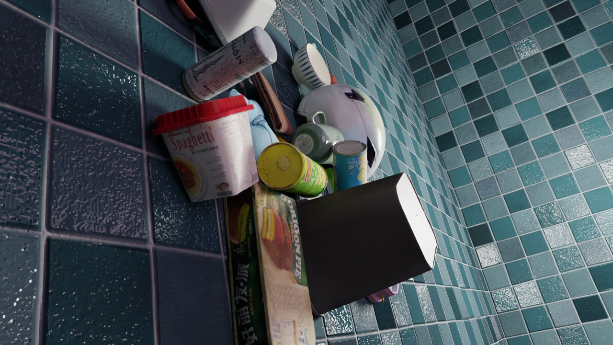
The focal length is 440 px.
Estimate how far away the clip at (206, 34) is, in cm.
78.7
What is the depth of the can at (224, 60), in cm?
67.1
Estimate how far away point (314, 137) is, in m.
0.870
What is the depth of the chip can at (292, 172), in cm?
74.2
